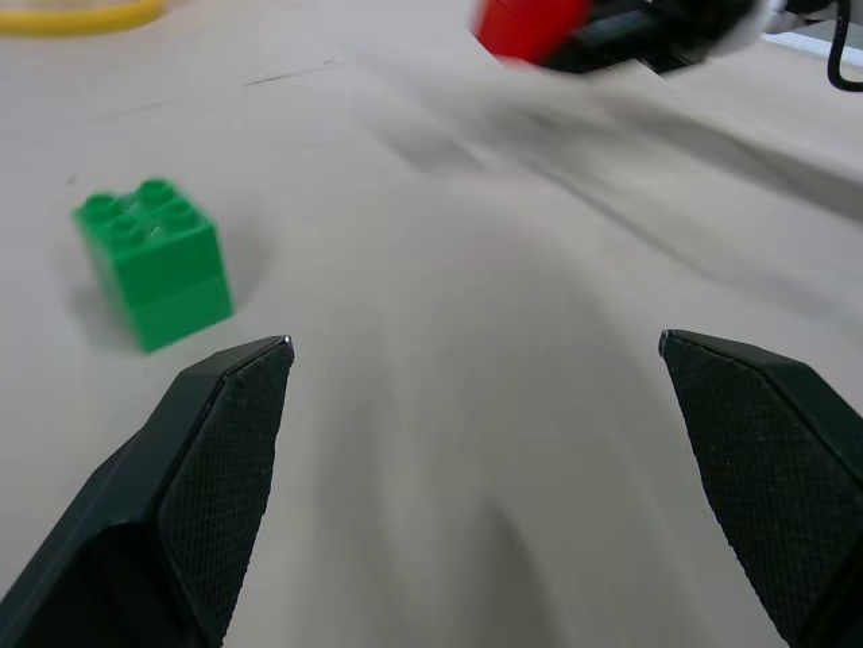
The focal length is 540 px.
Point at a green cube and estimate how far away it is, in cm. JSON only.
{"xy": [151, 242], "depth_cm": 14.7}
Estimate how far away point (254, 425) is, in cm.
8.1
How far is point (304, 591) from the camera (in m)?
0.119
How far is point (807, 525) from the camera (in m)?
0.064
